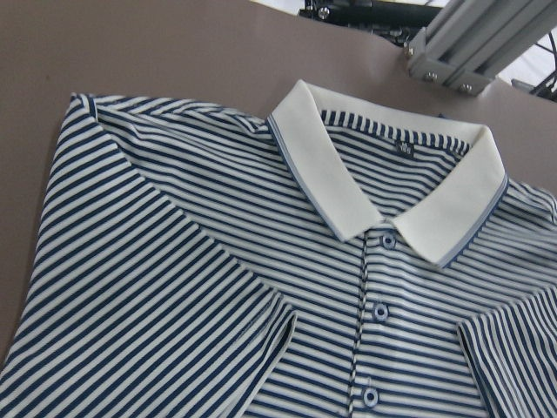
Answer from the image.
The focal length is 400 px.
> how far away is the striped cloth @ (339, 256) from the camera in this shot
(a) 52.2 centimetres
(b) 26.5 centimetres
b
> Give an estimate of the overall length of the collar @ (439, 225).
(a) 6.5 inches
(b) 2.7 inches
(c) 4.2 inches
a
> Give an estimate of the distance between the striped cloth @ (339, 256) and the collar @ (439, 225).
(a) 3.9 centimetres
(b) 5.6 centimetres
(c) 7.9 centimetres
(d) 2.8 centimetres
c
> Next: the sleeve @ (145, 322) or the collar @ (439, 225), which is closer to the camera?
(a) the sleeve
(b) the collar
a
